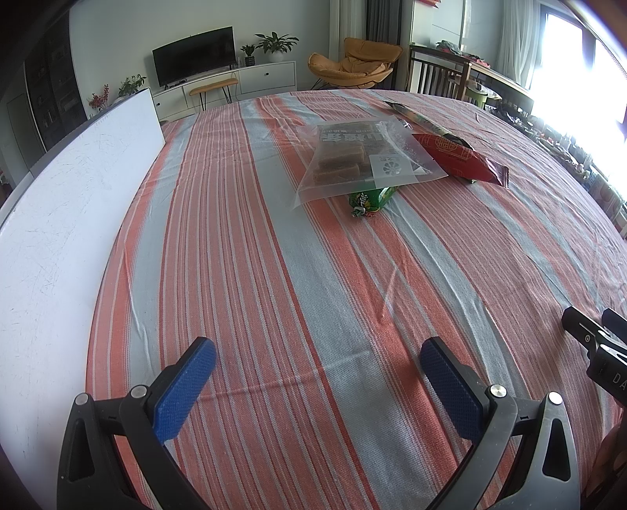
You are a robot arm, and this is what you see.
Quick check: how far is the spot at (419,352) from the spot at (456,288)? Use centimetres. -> Roughly 5.1 cm
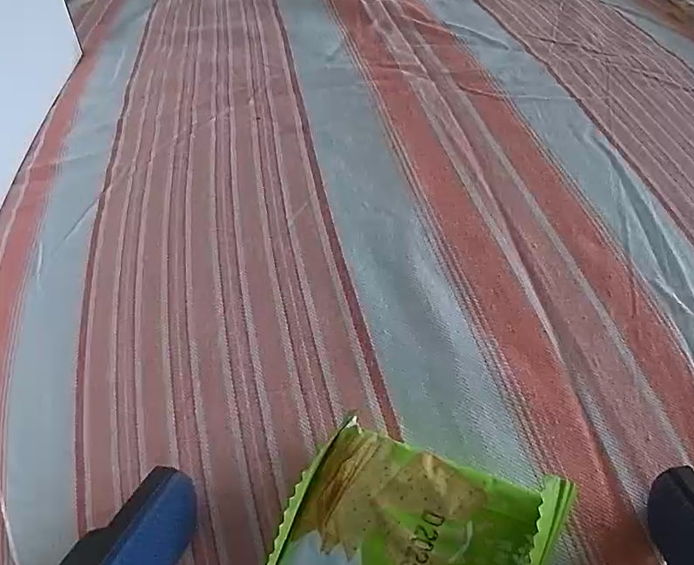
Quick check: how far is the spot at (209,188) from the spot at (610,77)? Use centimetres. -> Roughly 18.0 cm
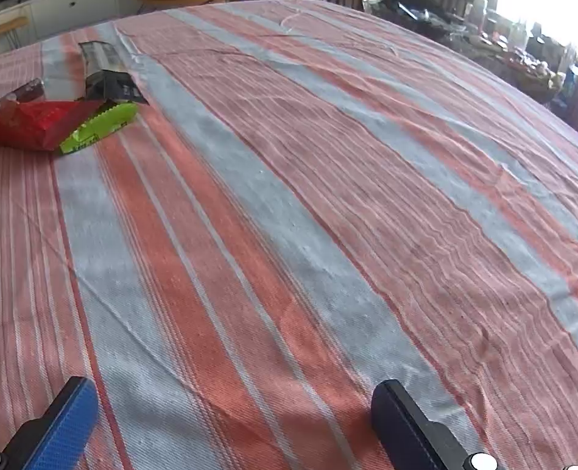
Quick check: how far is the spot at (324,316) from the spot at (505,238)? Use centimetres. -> Roughly 12.2 cm
